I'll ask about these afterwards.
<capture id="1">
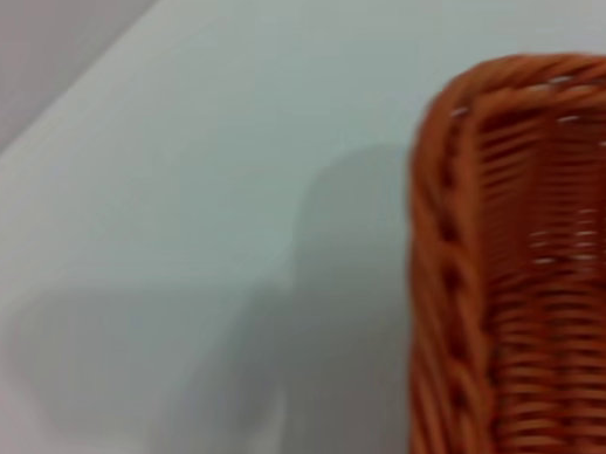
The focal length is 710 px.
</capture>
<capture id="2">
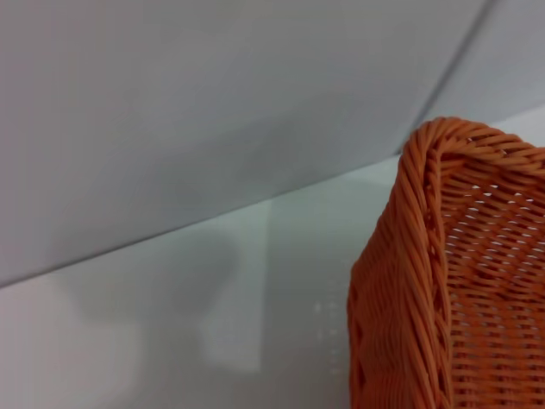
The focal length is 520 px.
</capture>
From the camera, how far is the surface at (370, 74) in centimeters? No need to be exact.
~30cm.
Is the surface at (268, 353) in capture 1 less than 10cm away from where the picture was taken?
No.
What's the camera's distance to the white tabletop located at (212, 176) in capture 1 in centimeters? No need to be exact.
~31cm.
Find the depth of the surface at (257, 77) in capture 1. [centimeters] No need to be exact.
~33cm.
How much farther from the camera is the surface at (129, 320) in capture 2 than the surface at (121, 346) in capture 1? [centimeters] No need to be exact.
4cm.
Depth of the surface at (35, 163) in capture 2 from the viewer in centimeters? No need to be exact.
~23cm.
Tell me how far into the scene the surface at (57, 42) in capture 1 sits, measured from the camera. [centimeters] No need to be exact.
~30cm.
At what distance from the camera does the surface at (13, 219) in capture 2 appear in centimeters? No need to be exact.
~26cm.
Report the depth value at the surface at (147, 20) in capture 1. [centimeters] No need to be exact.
~34cm.
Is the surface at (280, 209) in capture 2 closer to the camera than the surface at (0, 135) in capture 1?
No.
